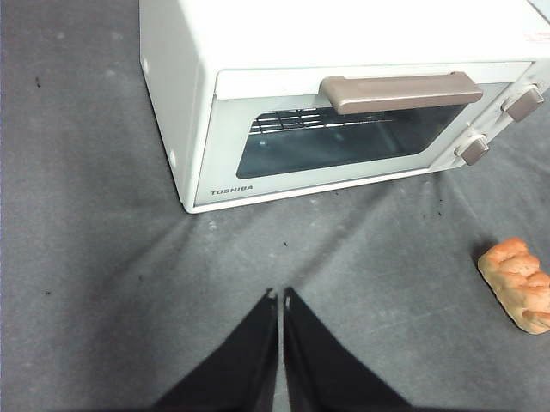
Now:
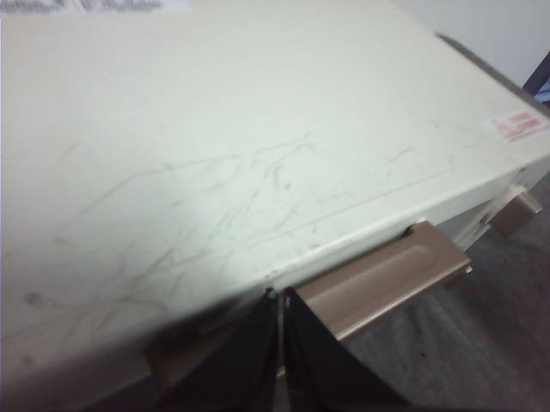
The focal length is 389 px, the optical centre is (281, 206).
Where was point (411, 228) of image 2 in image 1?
[454, 72]
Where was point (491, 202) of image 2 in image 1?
[510, 87]
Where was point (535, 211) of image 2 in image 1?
[539, 101]
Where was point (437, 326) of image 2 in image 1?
[454, 201]
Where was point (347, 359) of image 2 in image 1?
on the gripper
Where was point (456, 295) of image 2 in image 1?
[474, 187]
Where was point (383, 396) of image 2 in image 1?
on the gripper
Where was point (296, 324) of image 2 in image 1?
on the gripper
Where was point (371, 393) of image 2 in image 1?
on the gripper
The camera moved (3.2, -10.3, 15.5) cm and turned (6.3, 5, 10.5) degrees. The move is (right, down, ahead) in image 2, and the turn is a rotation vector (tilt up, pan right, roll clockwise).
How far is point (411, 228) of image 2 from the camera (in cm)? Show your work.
Match in image 1: (454, 72)
Lens distortion: small
With the camera's turn undone = (454, 72) rotated by (-6.3, -5, -10.5) degrees = (388, 97)
Shift in y = 97 - 228 = -131 px
Pixels from centre = 97 - 206 = -109 px
Depth = (focal length * move down - pixels from centre * move ahead) / shift = (389 * (-10.3) - (-109) * 15.5) / (-131) = (-4006.7 - (-1689.5)) / (-131) = -2317.2 / (-131) = 17.7 cm
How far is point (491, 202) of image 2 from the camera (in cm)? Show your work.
Match in image 1: (510, 87)
Lens distortion: small
With the camera's turn undone = (510, 87) rotated by (-6.3, -5, -10.5) degrees = (441, 103)
Shift in y = 103 - 202 = -99 px
Pixels from centre = 103 - 206 = -103 px
Depth = (focal length * move down - pixels from centre * move ahead) / shift = (389 * (-10.3) - (-103) * 15.5) / (-99) = (-4006.7 - (-1596.5)) / (-99) = -2410.2 / (-99) = 24.3 cm
